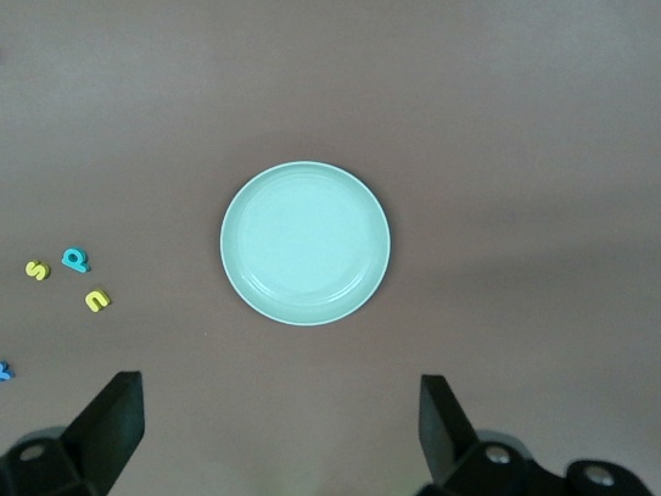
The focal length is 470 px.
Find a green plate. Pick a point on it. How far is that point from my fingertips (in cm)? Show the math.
Where the fingertips would meet: pixel (286, 385), depth ≈ 16.4 cm
Green plate: pixel (306, 244), depth ≈ 57.0 cm
Ahead = object depth - fingertip depth = 57.0 - 16.4 = 40.6 cm
Right of the fingertips ≈ -0.2 cm
Down from the fingertips ≈ -2.3 cm
Distance = √(ahead² + right² + down²) = √(40.6² + (-0.2)² + (-2.3)²) = 40.7 cm
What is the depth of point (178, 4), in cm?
52.1
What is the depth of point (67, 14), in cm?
52.6
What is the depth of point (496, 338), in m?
0.591
